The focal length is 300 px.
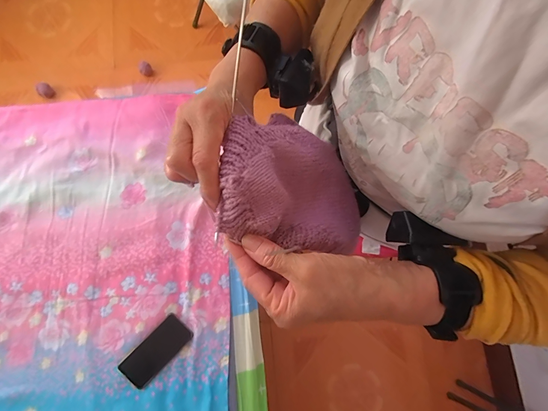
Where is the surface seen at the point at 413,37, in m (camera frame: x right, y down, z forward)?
(0.093, -0.112, 0.202)

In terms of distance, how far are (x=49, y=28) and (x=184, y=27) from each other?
1.961 feet

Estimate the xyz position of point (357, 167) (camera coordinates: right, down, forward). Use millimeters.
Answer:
(89, -41, 323)

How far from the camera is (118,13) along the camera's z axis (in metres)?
1.41

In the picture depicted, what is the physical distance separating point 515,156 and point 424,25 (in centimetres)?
9.9

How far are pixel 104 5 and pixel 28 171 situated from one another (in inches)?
42.38

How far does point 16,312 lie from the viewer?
71.3cm

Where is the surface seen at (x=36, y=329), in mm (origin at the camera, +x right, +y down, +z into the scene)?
(-560, 293, 713)

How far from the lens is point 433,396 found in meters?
1.14

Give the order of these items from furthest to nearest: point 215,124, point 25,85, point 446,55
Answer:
1. point 25,85
2. point 215,124
3. point 446,55

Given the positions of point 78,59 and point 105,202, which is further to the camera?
point 78,59

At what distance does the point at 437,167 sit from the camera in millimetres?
212

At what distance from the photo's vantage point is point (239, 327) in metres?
0.72

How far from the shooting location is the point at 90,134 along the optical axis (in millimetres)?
786

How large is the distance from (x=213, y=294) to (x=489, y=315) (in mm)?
604

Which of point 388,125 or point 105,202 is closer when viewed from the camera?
point 388,125

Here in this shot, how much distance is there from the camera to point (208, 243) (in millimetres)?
753

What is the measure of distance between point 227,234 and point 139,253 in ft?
1.89

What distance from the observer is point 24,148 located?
0.78 metres

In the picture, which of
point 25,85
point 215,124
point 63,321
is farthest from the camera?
point 25,85

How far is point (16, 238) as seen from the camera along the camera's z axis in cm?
74.5

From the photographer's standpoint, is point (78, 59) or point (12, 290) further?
point (78, 59)

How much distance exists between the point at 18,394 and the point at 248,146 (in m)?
0.85
